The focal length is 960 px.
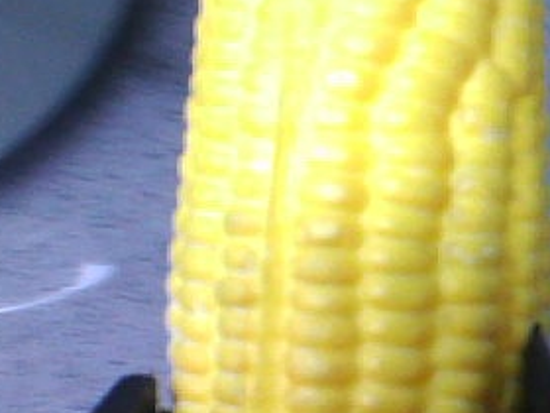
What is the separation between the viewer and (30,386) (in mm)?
359

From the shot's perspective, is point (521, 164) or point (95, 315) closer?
point (521, 164)

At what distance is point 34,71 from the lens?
1.100ft

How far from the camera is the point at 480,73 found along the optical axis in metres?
0.103

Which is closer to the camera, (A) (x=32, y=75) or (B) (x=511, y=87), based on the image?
(B) (x=511, y=87)

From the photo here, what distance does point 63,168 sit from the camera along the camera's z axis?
0.386 meters

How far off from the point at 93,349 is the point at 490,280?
27.7 centimetres

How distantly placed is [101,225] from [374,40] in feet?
0.946

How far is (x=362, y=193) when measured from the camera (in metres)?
0.099

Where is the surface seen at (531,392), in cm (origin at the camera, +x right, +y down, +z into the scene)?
(2.7, 1.9, 10.0)

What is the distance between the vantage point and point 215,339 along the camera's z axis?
10.3cm

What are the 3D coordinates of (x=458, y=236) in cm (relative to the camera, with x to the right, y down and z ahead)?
(1.9, 0.3, 10.1)

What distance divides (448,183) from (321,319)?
0.78 inches

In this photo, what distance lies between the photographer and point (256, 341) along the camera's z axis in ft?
0.324

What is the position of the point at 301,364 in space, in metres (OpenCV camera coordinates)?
(0.003, 0.016, 0.096)

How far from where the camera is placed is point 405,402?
97 mm

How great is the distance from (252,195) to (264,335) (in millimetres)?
14

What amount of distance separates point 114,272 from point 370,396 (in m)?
0.282

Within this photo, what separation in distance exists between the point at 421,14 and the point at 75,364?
0.283 meters

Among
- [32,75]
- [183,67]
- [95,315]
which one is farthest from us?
[183,67]

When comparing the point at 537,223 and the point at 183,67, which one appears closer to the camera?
the point at 537,223

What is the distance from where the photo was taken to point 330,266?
0.097 m

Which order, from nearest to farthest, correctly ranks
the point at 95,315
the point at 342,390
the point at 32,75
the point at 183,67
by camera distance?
the point at 342,390 < the point at 32,75 < the point at 95,315 < the point at 183,67
